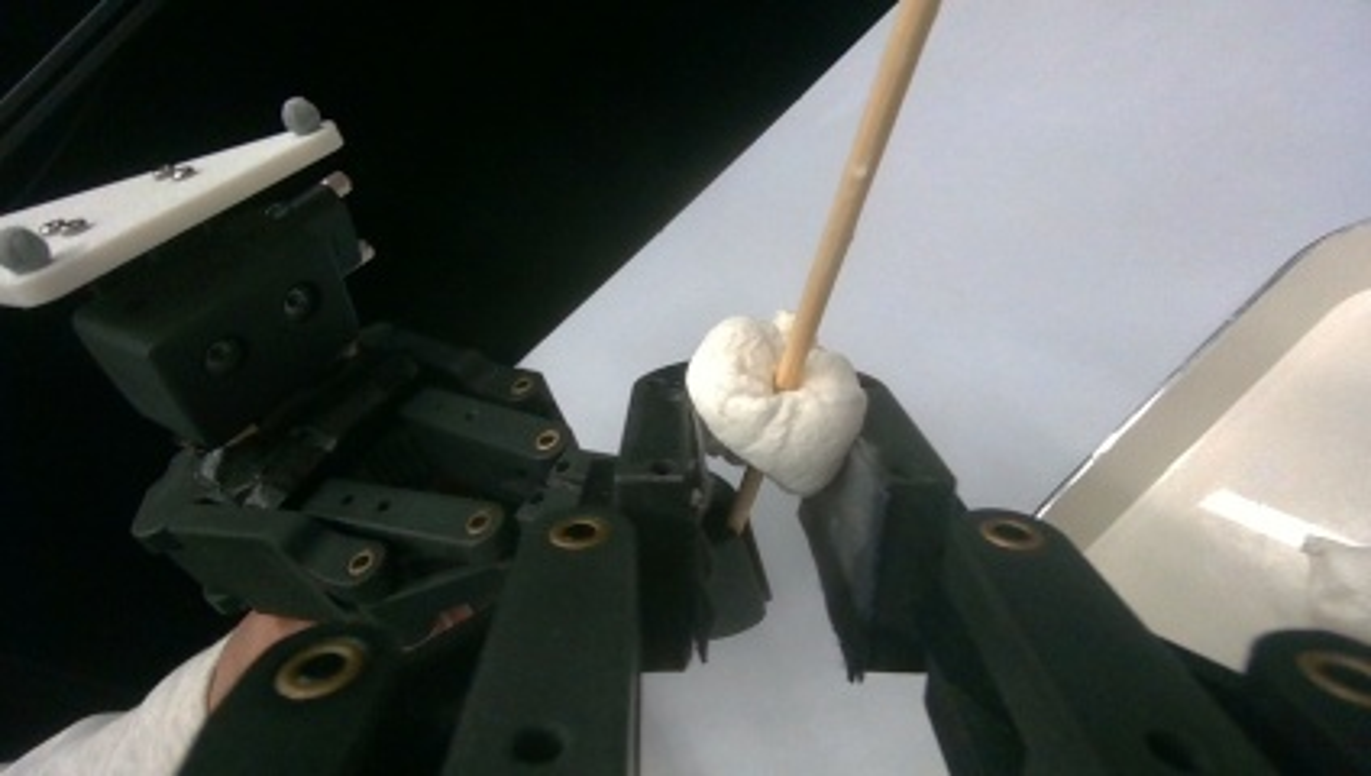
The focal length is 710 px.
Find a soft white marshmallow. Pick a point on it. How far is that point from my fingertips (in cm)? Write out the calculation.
Where the fingertips would meet: pixel (739, 428), depth ≈ 11.2 cm
Soft white marshmallow: pixel (787, 428), depth ≈ 8.4 cm
Ahead = object depth - fingertip depth = 8.4 - 11.2 = -2.8 cm
Right of the fingertips ≈ 0.4 cm
Down from the fingertips ≈ -0.2 cm
Straight-line distance = sqrt(ahead^2 + right^2 + down^2) = sqrt((-2.8)^2 + 0.4^2 + (-0.2)^2) = 2.8 cm
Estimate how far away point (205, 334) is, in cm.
12.8
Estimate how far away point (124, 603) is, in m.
0.97
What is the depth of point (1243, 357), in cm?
18.5
